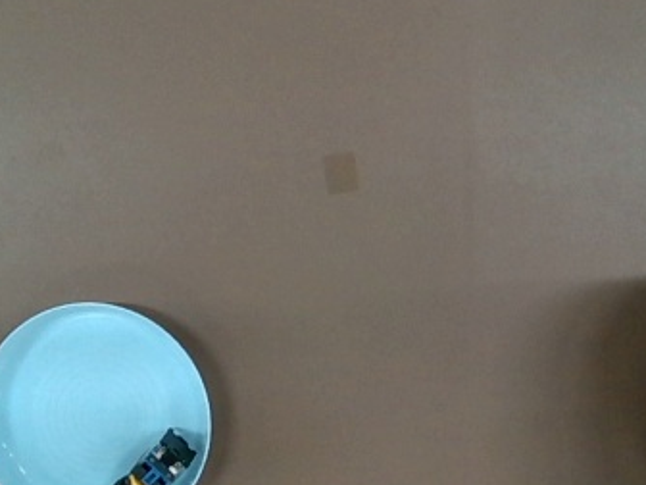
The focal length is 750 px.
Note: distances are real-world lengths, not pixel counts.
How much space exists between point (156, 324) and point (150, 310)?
0.011m

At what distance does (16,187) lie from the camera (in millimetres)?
589

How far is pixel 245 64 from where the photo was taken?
1.880ft

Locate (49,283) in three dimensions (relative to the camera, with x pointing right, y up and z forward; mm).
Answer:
(-216, -33, 588)

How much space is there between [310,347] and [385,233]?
0.105 meters

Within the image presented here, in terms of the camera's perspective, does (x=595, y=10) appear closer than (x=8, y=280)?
Yes

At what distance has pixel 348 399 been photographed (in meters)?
0.573

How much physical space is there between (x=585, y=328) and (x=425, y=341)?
0.396 feet

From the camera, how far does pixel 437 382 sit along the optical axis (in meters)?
0.568

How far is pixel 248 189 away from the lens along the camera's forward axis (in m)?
0.575

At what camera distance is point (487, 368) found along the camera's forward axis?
0.565 meters

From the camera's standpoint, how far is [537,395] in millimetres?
562

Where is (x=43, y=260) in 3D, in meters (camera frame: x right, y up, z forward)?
(-0.220, -0.015, 0.588)

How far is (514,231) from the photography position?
1.841 ft

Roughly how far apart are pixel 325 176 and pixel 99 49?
0.202 m

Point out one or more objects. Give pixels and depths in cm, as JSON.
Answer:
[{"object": "green-capped switch", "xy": [149, 480], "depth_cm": 54.7}, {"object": "blue plate", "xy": [66, 410], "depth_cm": 58.6}]
